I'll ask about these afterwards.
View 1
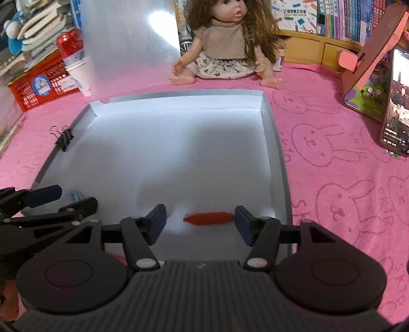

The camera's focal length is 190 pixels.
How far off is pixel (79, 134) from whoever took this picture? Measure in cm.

27.6

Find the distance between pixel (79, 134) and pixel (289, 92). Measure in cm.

38.3

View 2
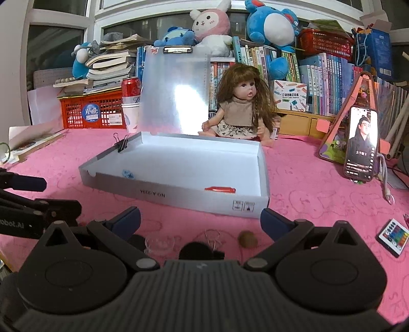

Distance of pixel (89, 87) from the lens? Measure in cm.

61.4

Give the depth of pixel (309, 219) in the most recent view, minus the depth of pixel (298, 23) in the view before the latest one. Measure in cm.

-8.4

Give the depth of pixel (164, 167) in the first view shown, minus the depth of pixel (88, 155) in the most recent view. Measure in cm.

-19.7

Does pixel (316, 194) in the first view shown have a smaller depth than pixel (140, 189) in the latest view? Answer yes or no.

yes

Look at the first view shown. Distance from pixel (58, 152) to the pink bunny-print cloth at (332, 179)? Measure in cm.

38.6

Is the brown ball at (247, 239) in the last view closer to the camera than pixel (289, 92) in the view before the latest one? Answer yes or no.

yes

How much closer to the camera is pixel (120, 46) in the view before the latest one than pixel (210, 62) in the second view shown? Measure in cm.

23.8

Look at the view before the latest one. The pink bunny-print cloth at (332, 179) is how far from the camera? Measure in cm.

19.1

